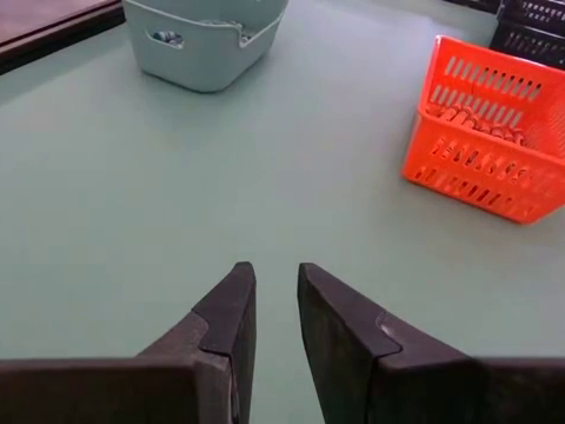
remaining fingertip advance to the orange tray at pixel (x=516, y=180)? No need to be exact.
0.14m.
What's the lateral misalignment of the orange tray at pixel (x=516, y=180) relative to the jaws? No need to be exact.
Right by 0.16m.
